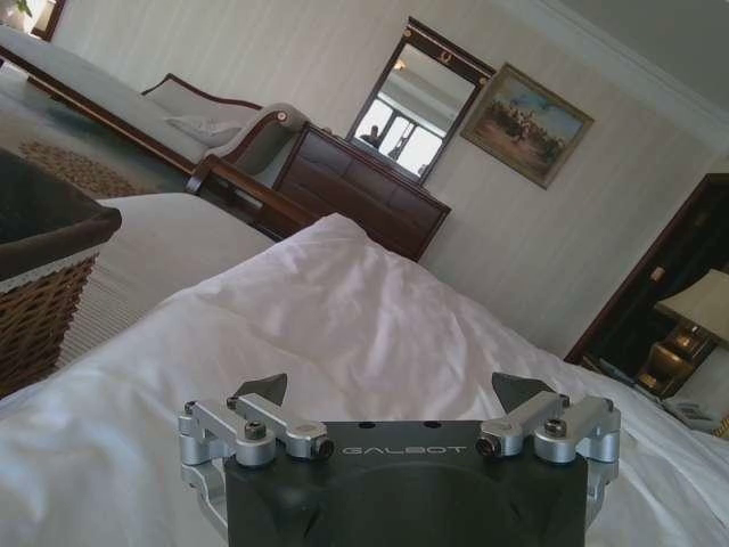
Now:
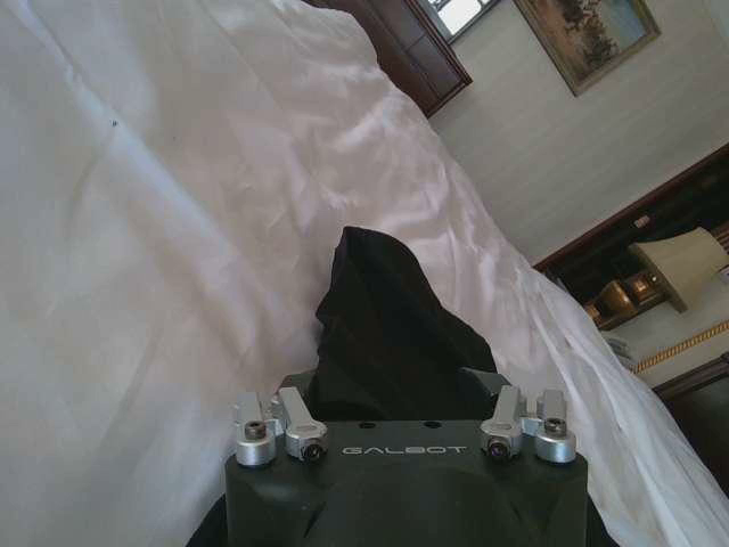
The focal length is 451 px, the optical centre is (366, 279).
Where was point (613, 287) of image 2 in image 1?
[657, 350]
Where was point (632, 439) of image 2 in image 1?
out of view
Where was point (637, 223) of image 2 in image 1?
[654, 277]
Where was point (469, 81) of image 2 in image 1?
[448, 210]
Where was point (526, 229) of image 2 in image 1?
[551, 315]
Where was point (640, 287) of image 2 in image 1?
[684, 342]
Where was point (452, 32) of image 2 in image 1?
[419, 174]
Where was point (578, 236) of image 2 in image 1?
[602, 306]
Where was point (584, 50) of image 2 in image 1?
[537, 152]
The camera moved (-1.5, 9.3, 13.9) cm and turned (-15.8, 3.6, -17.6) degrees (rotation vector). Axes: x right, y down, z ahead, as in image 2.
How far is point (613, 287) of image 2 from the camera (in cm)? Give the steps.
Same point in image 1: (657, 350)
Lens distortion: small
Corrected for the turn = (657, 350) rotated by (15.8, -3.6, 17.6) degrees = (597, 302)
Parallax in x = 597 - 613 = -16 px
Pixels from centre = 597 - 366 = 231 px
Depth = (focal length * move right - pixels from centre * move ahead) / parallax = (451 * (-1.5) - 231 * 13.9) / (-16) = (-676.5 - 3210.9) / (-16) = -3887.4 / (-16) = 243.0 cm
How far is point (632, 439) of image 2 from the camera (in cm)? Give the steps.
Same point in image 1: out of view, so can't triangulate
Depth by eye: about 89.6 cm
